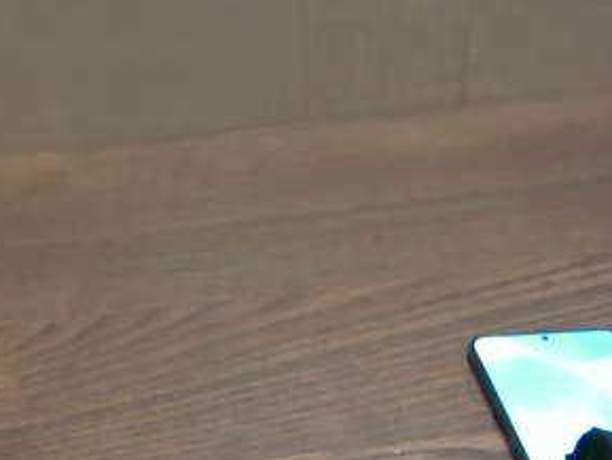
Measured from the camera, the closer of point <411, 291> and point <600, 71> is point <411, 291>.
The estimated depth of point <244, 213> from the camera is 49 cm.
From the lens, point <583, 408> is about 33 cm away.
The depth of point <244, 348> is 37 cm.
A string stretched from point <411, 291> to point <244, 213> would measure 14 cm.
